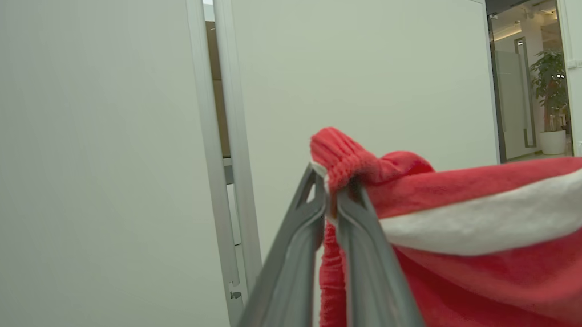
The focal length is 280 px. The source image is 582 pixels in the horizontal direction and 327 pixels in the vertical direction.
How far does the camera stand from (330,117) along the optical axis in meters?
0.698

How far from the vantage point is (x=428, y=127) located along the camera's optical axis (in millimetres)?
836

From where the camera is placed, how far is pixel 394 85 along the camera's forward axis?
0.784 metres

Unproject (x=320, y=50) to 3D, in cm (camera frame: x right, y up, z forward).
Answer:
(7.7, 28.9, 69.1)

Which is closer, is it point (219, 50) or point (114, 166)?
point (114, 166)

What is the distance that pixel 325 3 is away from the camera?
2.283ft

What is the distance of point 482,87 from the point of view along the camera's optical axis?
0.956 meters

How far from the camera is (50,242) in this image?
0.489 m

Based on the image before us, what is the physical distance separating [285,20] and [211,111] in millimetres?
285

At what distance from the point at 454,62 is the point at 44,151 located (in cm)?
110.4

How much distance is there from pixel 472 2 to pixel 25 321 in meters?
1.474

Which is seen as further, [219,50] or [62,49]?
[219,50]

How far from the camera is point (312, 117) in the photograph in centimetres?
67.8

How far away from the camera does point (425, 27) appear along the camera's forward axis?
83.8cm

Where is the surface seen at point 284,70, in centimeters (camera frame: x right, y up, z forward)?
(-1.4, 22.0, 65.3)

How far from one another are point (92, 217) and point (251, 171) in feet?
0.950
